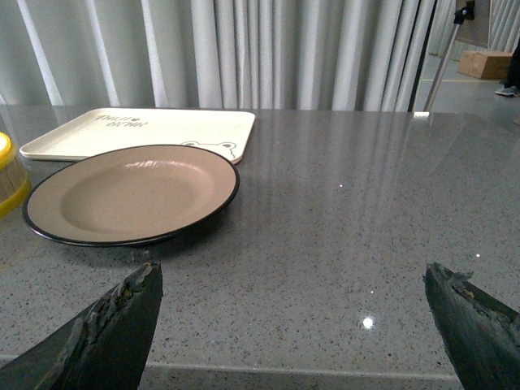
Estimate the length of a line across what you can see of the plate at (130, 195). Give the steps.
Real size ≈ 21.6 cm
Edges: (24, 218), (239, 175)
Apparent size = √((239 − 24)² + (218 − 175)²) = 219 px
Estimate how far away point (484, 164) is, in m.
0.522
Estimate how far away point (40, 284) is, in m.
0.293
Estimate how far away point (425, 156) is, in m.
0.550
